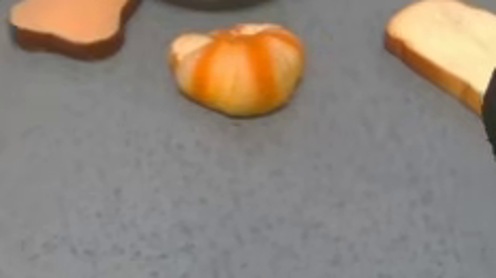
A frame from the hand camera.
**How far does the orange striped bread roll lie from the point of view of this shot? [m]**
0.508 meters

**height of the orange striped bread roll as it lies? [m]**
0.046 meters

